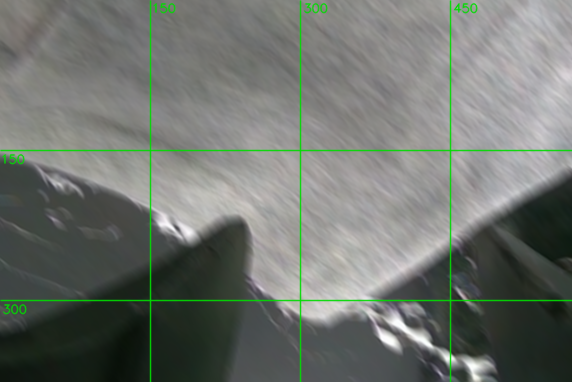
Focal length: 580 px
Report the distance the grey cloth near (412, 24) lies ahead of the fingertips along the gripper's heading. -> About 1.4 inches.
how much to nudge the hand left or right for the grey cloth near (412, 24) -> Right by 0.5 inches.
